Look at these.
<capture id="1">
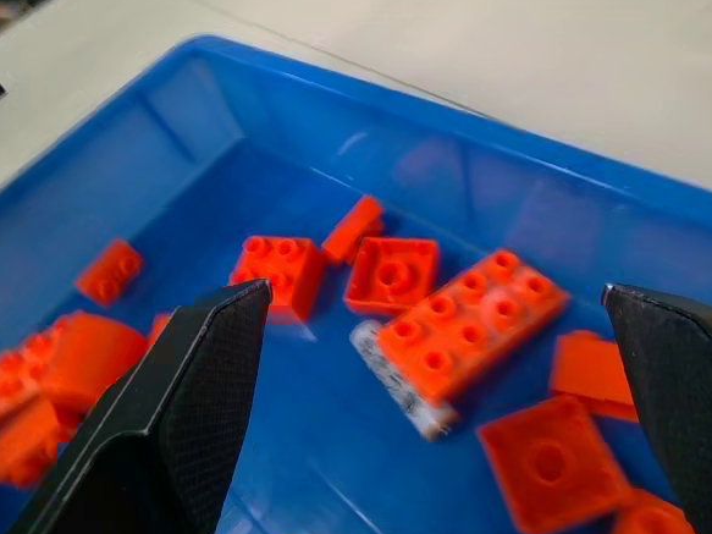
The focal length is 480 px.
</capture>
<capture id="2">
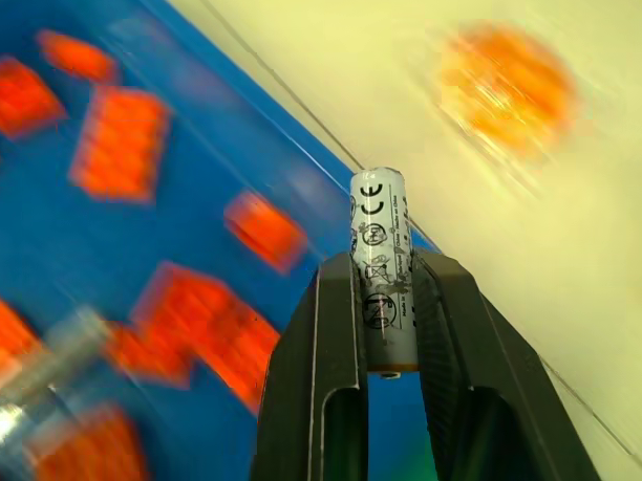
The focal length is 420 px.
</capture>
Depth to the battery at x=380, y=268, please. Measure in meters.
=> Depth: 0.089 m.
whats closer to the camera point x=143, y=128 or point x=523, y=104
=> That's point x=143, y=128.
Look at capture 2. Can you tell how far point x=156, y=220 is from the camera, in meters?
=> Looks like 0.205 m.
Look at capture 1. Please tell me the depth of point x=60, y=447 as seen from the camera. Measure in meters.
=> Estimated at 0.190 m.
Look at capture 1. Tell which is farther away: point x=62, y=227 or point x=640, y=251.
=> Point x=62, y=227, I'd say.
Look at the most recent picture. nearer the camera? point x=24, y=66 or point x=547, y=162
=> Going with point x=24, y=66.
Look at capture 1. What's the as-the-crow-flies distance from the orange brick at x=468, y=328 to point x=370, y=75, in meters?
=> Somewhere around 0.181 m.
